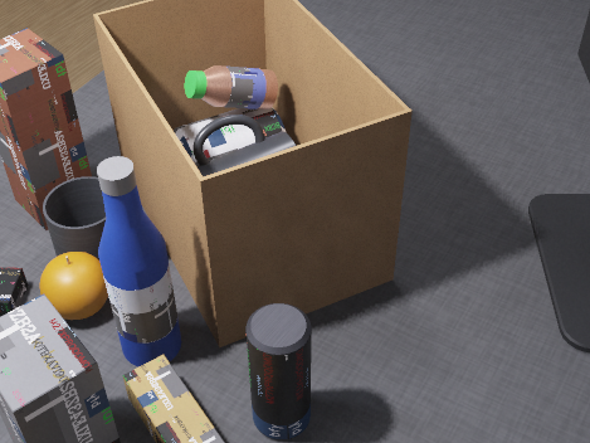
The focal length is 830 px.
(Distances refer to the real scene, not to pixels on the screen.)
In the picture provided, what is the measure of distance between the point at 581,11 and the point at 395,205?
0.64m

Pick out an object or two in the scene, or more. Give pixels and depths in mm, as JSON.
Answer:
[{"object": "can", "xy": [279, 370], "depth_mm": 666}, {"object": "box", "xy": [30, 116], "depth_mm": 841}]

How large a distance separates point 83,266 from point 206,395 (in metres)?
0.18

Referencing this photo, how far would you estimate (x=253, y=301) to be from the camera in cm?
79.6

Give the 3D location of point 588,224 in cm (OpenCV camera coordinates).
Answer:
(31.9, 0.3, 92.5)

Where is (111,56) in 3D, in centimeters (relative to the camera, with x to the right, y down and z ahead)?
(-18.9, -17.0, 83.9)

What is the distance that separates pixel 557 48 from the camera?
1.20 m

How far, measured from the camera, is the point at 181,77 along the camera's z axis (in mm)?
956

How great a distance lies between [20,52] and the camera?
2.731ft

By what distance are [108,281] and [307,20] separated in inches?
13.41

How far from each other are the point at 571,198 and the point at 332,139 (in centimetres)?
37.8

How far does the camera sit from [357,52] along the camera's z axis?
119.6 centimetres

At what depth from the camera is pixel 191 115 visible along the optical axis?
3.274ft

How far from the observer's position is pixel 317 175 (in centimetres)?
72.5

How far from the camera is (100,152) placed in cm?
103.9
